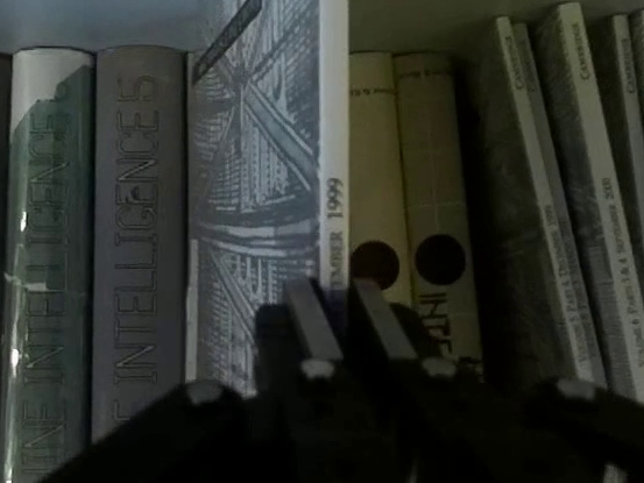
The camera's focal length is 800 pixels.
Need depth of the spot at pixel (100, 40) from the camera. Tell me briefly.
Looks like 0.352 meters.
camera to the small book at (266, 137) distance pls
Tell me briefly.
Around 0.207 meters.
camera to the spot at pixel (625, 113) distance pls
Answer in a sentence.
The depth is 0.349 meters.
